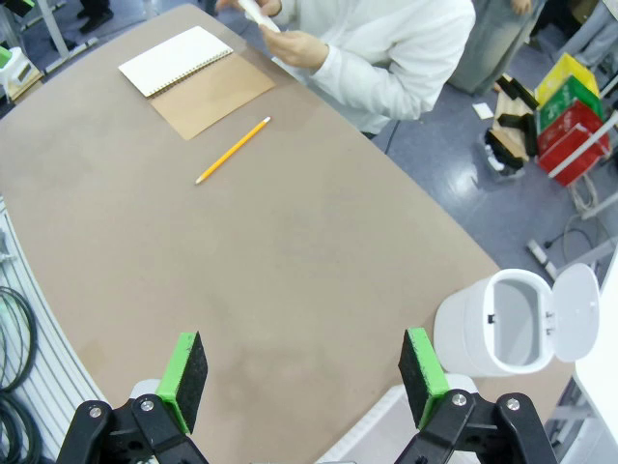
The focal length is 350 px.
In camera coordinates, the point at x=154, y=159 has a depth of 54.1cm.
Along the camera's viewing axis, the point at x=87, y=40 is 181.7cm out.
Looking through the camera, the point at x=341, y=193 is about 56.0cm away.
By my estimate, the point at x=42, y=393 is 49.2cm from the camera.
The distance from the camera to the point at x=123, y=199 is 50.8cm.
In camera coordinates, the point at x=133, y=205 has a depth of 50.6cm.
The distance of the point at x=87, y=40 from the point at x=42, y=393 is about 237.9cm.
